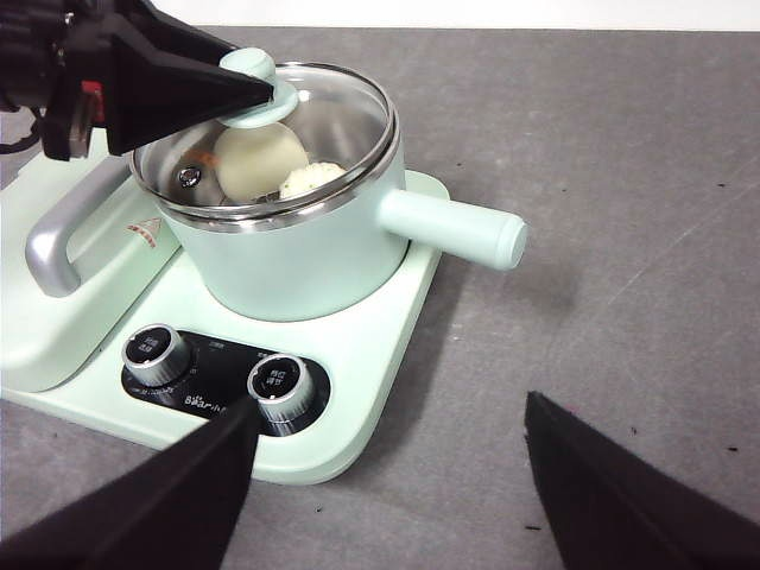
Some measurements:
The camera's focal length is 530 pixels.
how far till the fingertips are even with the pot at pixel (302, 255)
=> 180mm.
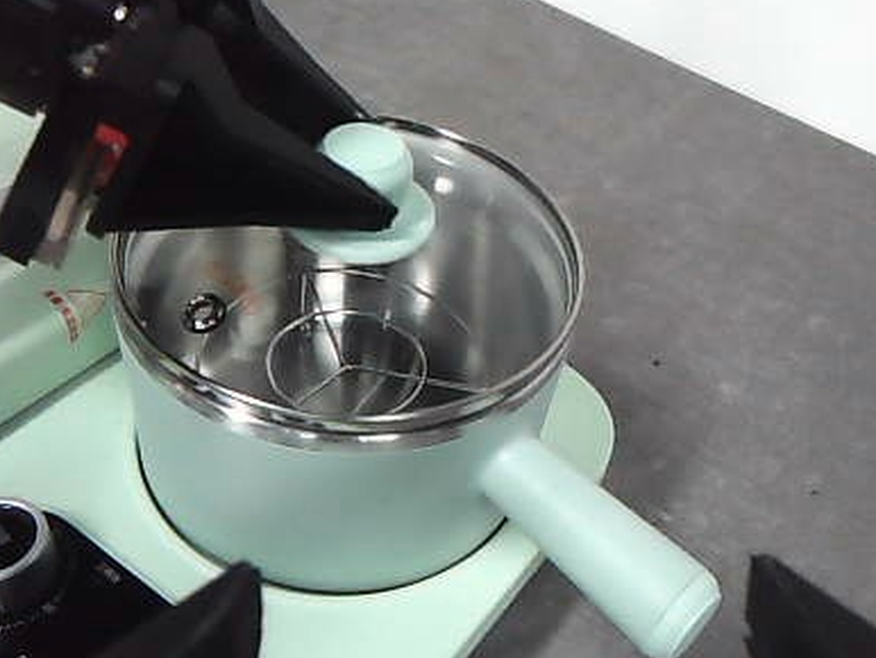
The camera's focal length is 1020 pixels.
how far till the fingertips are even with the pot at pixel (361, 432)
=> 163mm.
